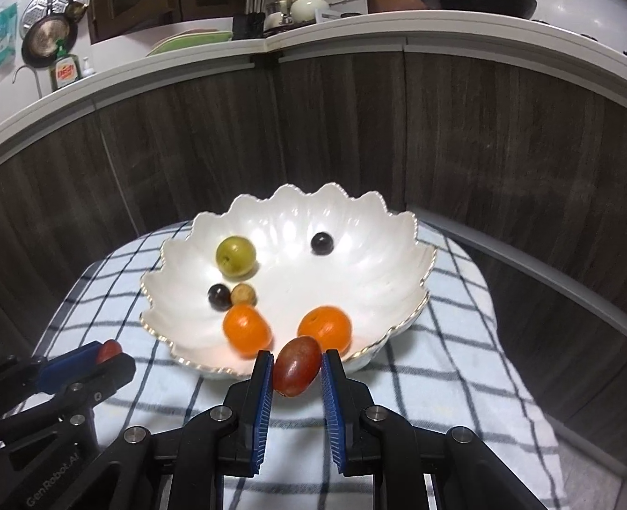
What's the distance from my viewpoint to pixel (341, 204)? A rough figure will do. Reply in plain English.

0.36m, roughly.

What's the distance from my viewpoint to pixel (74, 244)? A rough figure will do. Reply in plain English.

0.46m, roughly.

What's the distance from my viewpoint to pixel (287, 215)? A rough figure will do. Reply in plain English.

0.38m, roughly.

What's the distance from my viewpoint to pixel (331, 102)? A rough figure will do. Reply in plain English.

0.57m, roughly.

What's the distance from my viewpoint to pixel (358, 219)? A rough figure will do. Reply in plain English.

0.35m, roughly.

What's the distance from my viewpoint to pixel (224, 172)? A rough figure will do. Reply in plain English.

0.68m, roughly.

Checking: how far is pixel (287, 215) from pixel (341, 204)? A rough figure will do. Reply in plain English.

They're about 0.07m apart.

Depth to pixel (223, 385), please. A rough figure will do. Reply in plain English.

It's roughly 0.23m from the lens.

